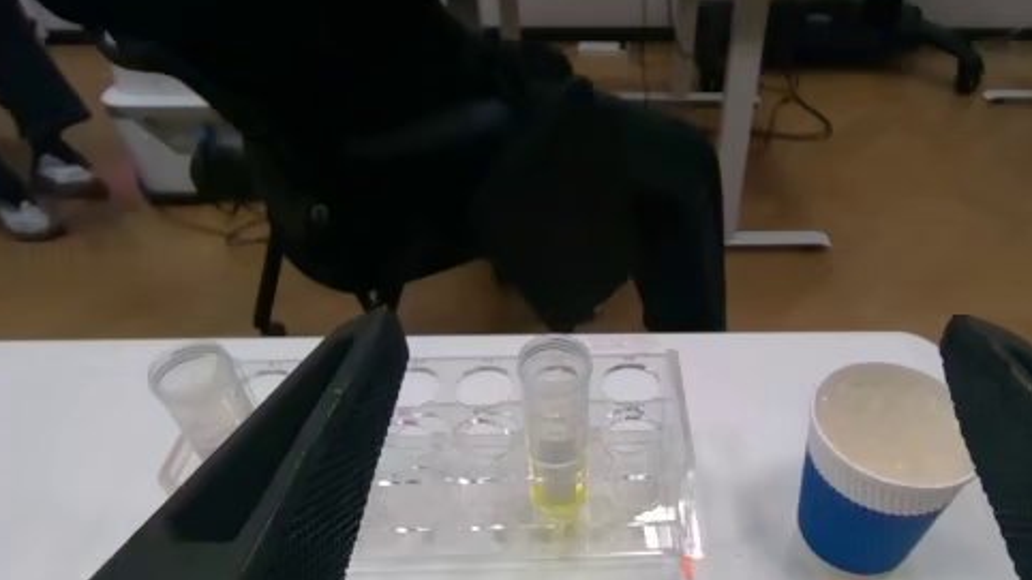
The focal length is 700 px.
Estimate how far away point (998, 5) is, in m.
2.999
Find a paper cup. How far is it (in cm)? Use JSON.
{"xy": [887, 463], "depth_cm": 29.4}
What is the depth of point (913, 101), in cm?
255.6
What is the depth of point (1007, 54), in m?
2.960
